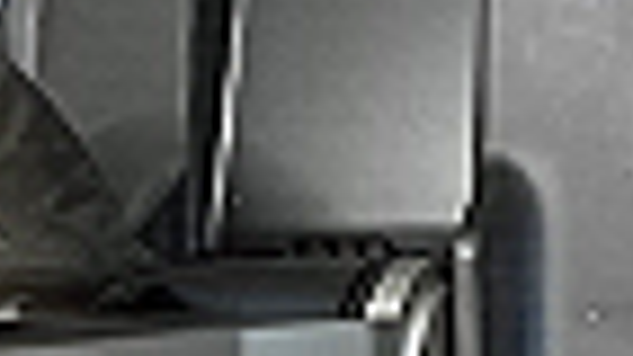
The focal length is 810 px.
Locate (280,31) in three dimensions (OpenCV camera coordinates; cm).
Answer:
(-2.0, -9.3, 53.8)

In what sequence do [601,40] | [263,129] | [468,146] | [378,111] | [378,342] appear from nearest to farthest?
[378,342]
[601,40]
[468,146]
[378,111]
[263,129]

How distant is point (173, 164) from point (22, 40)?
0.148m

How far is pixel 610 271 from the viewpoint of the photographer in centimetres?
36.4

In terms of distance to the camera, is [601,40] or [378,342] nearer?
[378,342]

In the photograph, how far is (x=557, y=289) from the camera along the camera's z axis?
0.374 meters

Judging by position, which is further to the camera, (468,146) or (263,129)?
(263,129)

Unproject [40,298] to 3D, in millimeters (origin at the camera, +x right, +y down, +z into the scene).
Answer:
(-108, 49, 347)

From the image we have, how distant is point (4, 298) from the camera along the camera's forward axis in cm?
34.0

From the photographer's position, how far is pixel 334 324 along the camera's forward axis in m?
0.313

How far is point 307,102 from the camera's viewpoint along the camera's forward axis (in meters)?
0.515

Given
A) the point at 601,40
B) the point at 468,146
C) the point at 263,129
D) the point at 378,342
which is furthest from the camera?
the point at 263,129

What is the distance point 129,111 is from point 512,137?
254 mm

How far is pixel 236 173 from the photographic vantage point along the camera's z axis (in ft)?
1.737

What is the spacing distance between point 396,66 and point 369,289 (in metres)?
0.187

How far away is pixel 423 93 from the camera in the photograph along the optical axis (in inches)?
18.55

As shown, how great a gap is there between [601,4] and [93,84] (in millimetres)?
324

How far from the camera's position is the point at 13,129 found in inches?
13.23

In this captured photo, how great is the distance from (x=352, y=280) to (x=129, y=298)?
96mm

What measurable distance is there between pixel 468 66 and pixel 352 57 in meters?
0.079

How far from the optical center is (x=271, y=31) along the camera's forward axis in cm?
54.2

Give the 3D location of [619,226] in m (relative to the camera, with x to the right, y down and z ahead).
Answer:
(0.144, 0.022, 0.366)

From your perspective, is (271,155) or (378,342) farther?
(271,155)
